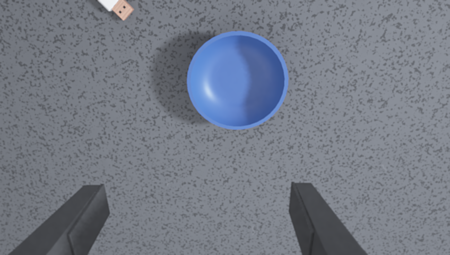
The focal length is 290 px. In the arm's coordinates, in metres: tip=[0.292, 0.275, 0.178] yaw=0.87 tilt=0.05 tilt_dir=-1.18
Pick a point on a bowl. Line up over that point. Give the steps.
Bowl: at (237, 80)
Spot straight below the gripper: (216, 78)
Gap right in the picture ≈ 0.019 m
Gap up in the picture ≈ -0.002 m
Picture right, in the arm's axes = (cos(yaw), sin(yaw)) = (cos(0.87), sin(0.87)) = (0.645, 0.764)
Picture up, in the arm's axes = (-sin(yaw), cos(yaw)) = (-0.764, 0.645)
Move = gap right · picture right + gap up · picture up = 0.019 · (0.645, 0.764) + (-0.002) · (-0.764, 0.645) = (0.014, 0.013) m
Target = tip + move = (0.292, 0.275) + (0.014, 0.013) = (0.306, 0.288) m
Distance to move = √(0.014² + 0.013²) = 0.019 m
Lined up to begin with (within 0.02 m)? 0.019 < 0.02, so yes
